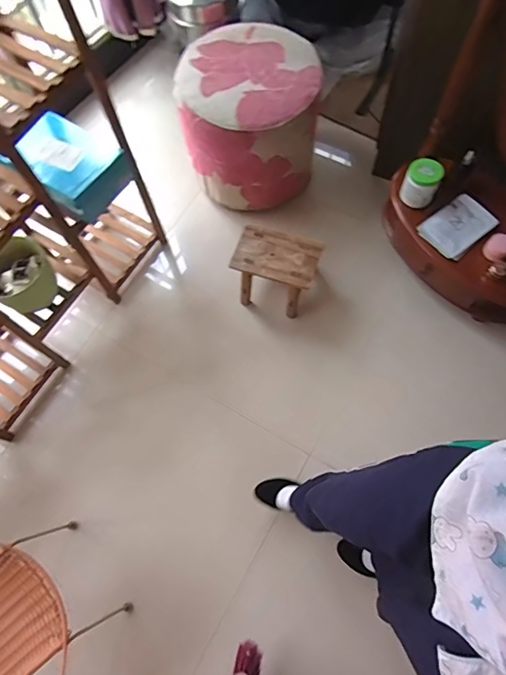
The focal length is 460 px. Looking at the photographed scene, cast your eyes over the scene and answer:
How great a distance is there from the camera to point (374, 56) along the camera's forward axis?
176.9 centimetres

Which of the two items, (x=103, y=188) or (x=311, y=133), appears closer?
(x=103, y=188)

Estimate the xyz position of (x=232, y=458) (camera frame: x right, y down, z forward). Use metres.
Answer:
(-0.066, 0.392, 1.496)

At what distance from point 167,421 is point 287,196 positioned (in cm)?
84.5

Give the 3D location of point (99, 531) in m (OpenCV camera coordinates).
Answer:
(-0.432, 0.546, 1.302)

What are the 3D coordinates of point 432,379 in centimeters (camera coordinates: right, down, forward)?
(55.0, 12.9, 142.3)

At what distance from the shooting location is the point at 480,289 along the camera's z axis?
1339mm

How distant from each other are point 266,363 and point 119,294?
0.534 metres

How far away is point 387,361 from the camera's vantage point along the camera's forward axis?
1450mm

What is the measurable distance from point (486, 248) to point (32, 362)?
1.358 metres

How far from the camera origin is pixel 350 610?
1.375m

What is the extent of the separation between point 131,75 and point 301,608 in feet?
6.637

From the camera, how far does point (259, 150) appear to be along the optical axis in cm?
133.4

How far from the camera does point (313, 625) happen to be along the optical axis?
134.7cm

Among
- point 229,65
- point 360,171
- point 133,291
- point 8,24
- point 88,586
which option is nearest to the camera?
point 8,24

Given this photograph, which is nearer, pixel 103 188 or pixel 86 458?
pixel 103 188

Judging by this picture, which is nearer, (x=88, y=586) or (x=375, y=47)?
(x=88, y=586)

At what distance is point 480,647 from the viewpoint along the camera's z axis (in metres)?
0.389

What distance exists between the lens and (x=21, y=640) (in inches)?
37.93

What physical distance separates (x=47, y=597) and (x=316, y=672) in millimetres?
766

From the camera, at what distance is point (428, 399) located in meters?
1.412

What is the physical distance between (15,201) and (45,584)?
0.887 m

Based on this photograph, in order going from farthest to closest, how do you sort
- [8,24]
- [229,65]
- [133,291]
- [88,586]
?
[133,291], [229,65], [88,586], [8,24]
